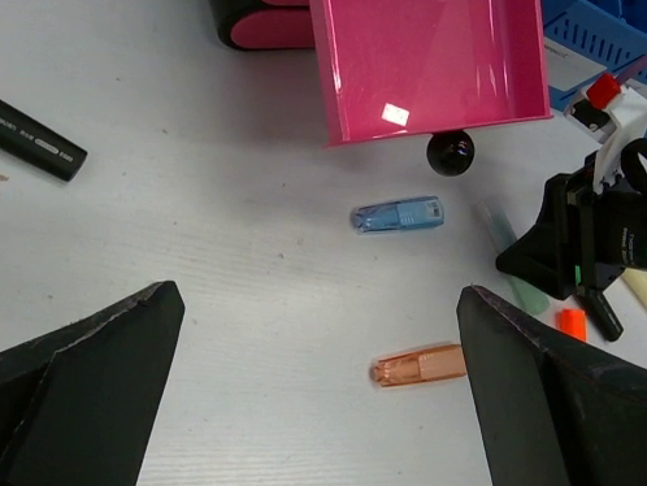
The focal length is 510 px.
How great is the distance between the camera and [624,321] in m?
0.529

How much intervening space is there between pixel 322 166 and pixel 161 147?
0.125 m

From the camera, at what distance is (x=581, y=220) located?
369 millimetres

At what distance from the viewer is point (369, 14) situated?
1.010 ft

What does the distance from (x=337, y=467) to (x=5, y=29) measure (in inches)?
14.72

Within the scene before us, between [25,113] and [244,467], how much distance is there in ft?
0.891

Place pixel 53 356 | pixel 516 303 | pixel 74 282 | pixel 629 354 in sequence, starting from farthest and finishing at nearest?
pixel 629 354 → pixel 516 303 → pixel 74 282 → pixel 53 356

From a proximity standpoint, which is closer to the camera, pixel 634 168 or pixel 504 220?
pixel 634 168

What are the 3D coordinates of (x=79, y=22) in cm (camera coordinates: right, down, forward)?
(-17.0, -15.4, 35.6)

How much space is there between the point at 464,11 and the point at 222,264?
0.242 m

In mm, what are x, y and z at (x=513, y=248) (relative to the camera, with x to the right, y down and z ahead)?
(166, 5, 439)

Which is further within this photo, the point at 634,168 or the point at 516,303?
the point at 516,303

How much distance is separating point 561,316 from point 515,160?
16.1cm

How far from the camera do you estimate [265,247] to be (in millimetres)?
380

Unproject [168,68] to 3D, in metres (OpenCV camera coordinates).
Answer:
(-0.114, -0.129, 0.376)

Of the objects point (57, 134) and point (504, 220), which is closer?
point (57, 134)

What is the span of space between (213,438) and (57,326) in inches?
4.76

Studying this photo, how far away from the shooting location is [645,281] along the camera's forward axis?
0.537 metres

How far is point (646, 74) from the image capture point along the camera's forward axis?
481 millimetres

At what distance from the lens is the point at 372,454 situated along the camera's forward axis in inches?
14.99

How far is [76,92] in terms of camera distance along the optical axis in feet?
1.134

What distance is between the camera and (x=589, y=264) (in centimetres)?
37.7

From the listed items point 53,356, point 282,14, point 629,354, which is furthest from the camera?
point 629,354
